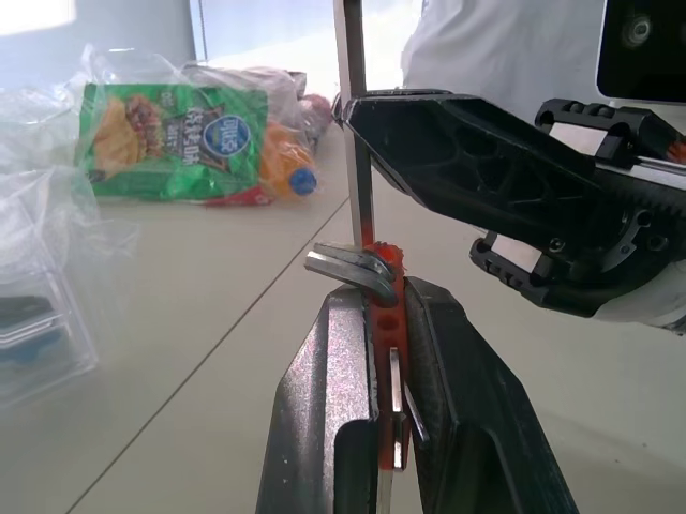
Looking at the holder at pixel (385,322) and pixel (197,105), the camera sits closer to the holder at pixel (385,322).
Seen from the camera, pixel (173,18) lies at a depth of 92.1 cm.
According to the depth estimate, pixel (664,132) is 10.9 cm from the camera.
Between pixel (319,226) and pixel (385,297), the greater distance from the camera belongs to pixel (319,226).
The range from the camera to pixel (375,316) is 8.1 cm.
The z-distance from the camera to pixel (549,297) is 12.7 cm.
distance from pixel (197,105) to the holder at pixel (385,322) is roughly 45.4 cm
